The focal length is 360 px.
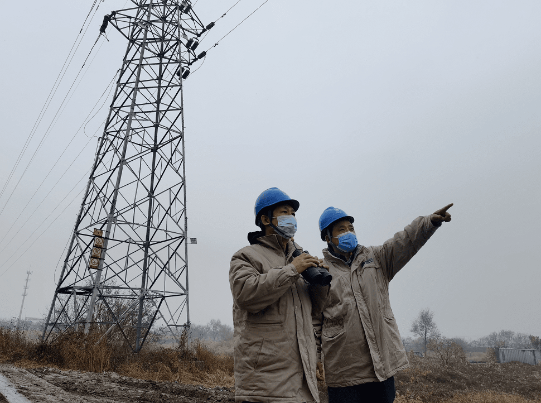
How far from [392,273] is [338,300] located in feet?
1.88

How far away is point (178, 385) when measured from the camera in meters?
6.30

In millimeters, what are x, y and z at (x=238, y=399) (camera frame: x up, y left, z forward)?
(-1034, 165, 1878)

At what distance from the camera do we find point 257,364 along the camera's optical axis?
188 centimetres

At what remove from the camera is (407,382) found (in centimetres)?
962

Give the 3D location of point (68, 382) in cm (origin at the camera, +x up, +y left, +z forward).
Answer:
(-298, 333, 591)

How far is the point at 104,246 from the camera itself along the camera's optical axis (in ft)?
31.2

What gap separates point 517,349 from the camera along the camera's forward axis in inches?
924

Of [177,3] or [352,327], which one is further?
[177,3]

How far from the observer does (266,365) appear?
6.12 feet

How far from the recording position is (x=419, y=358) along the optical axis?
59.3ft

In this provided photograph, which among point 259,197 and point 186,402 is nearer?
point 259,197

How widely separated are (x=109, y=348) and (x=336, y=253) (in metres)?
7.38

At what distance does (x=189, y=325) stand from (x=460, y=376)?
8533mm

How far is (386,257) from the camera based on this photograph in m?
3.12

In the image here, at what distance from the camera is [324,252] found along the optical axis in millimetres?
3434

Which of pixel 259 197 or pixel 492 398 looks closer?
pixel 259 197

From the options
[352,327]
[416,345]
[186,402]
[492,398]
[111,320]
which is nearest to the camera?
[352,327]

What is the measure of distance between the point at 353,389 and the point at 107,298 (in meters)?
10.4

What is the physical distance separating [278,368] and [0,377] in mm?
6777

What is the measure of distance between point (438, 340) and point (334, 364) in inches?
632

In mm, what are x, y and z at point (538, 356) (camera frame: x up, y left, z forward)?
(-9209, -15946, 21375)

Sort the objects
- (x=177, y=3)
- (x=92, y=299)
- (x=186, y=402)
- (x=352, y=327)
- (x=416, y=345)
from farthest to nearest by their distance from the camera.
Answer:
1. (x=416, y=345)
2. (x=177, y=3)
3. (x=92, y=299)
4. (x=186, y=402)
5. (x=352, y=327)
